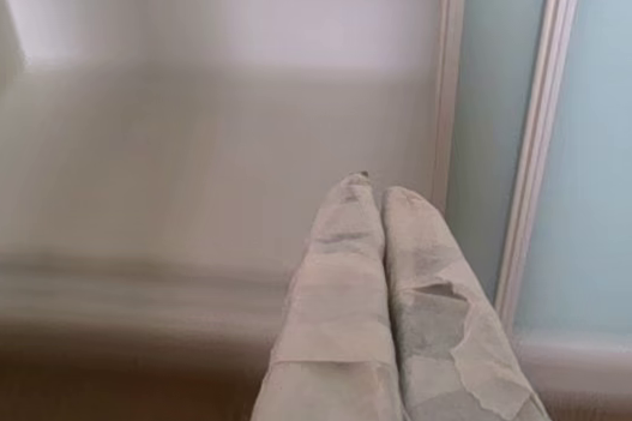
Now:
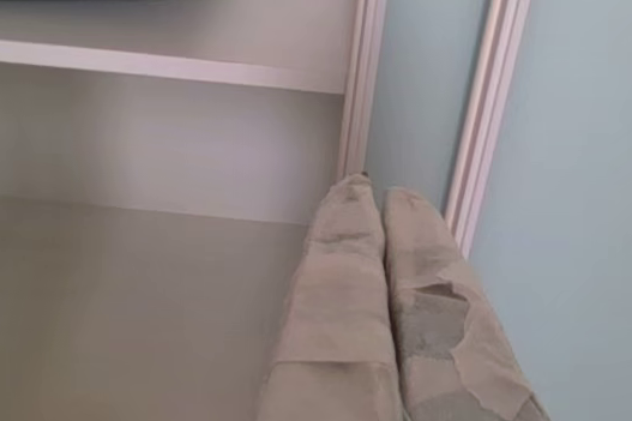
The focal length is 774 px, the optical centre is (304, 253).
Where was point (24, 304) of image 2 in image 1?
[165, 152]
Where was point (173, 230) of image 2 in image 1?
[290, 81]
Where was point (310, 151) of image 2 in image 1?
out of view
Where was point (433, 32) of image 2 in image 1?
out of view
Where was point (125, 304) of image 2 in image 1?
[252, 147]
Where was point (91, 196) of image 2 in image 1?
[213, 55]
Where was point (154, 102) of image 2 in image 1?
out of view
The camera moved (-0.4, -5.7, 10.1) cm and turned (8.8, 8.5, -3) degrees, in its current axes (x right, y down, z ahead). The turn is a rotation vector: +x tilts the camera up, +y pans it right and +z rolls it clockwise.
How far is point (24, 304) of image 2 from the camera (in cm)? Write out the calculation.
Match in image 1: (165, 152)
Lens distortion: small
Corrected for the turn = (165, 152) rotated by (-8.8, -8.5, 3) degrees = (47, 260)
Shift in y = 260 - 304 = -44 px
Pixels from centre = 260 - 253 = 7 px
Depth = (focal length * move down - pixels from centre * move ahead) / shift = (774 * (-5.7) - 7 * 10.1) / (-44) = (-4411.8 - 70.7) / (-44) = -4482.5 / (-44) = 101.9 cm
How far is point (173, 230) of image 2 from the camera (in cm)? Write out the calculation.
Match in image 1: (290, 81)
Lens distortion: small
Corrected for the turn = (290, 81) rotated by (-8.8, -8.5, 3) degrees = (181, 198)
Shift in y = 198 - 230 = -32 px
Pixels from centre = 198 - 253 = -55 px
Depth = (focal length * move down - pixels from centre * move ahead) / shift = (774 * (-5.7) - (-55) * 10.1) / (-32) = (-4411.8 - (-555.5)) / (-32) = -3856.3 / (-32) = 120.5 cm
